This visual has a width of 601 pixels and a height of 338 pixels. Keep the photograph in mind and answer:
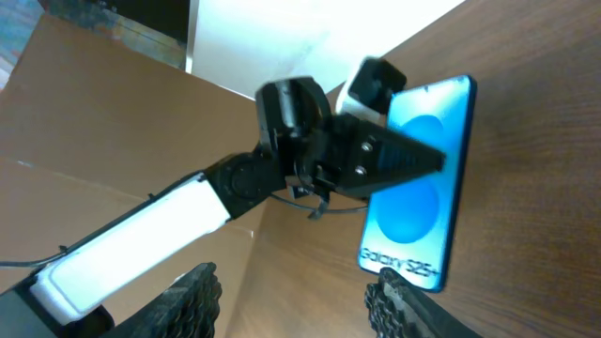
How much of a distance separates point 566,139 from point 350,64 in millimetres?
468

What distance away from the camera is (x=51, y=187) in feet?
2.617

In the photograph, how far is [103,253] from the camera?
0.955 ft

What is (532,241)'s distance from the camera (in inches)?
9.72

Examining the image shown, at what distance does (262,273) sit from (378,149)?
0.646m

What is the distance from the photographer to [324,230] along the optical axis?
0.578 m

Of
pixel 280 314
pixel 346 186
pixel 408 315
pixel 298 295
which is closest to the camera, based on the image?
pixel 408 315

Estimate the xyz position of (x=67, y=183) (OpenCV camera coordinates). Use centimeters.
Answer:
(-62.0, 4.1, 81.1)

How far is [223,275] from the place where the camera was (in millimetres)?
941

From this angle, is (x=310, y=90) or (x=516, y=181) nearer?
(x=516, y=181)

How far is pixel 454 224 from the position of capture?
0.675 ft

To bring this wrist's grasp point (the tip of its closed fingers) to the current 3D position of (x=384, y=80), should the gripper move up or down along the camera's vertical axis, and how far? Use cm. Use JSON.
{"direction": "up", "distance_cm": 11.9}

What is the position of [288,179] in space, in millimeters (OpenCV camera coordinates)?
(-10, 13, 347)

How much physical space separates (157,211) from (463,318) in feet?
1.011

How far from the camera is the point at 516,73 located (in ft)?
1.028

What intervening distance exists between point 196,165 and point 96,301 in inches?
26.08

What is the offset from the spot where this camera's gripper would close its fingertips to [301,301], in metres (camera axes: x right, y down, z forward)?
(0.008, 0.213, 0.469)

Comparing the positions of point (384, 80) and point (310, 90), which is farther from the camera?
point (310, 90)

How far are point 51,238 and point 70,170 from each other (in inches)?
7.14

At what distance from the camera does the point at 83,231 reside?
81.1 centimetres

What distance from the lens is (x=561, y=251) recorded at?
228 mm

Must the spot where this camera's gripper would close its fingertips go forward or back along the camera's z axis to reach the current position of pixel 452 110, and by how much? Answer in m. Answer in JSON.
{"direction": "forward", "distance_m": 0.133}

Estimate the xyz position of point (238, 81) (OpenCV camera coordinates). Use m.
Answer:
(-0.175, -0.259, 0.908)

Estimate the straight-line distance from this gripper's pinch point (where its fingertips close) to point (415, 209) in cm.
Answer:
15.9

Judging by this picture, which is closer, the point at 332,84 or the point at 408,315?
the point at 408,315

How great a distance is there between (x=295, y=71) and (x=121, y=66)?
0.528 meters

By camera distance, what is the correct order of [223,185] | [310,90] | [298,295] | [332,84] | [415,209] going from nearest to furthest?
[415,209] → [223,185] → [310,90] → [298,295] → [332,84]
